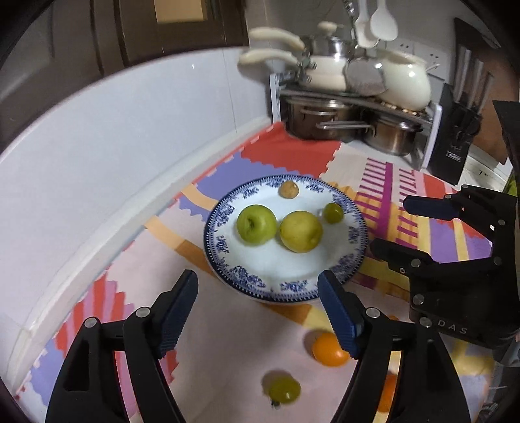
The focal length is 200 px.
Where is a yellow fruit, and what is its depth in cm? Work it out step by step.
Pixel: (300, 228)
Endpoints: (289, 214), (312, 249)
Size in pixels = √((312 − 289)² + (249 − 214)²) = 42 px
Real size ≈ 4.8 cm
Distance = focal length × real size ÷ size in pixels = 200 × 4.8 ÷ 42 = 22.9 cm
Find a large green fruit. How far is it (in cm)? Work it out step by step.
Pixel: (257, 221)
Endpoints: (239, 234), (273, 213)
Size in pixels = √((273 − 239)² + (234 − 213)²) = 40 px
Real size ≈ 4.6 cm
Distance = focal length × real size ÷ size in pixels = 200 × 4.6 ÷ 40 = 23.0 cm
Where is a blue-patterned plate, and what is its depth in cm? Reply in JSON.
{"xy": [268, 272], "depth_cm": 22.4}
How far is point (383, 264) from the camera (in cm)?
21.1
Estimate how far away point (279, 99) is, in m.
0.431
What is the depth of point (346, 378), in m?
0.131
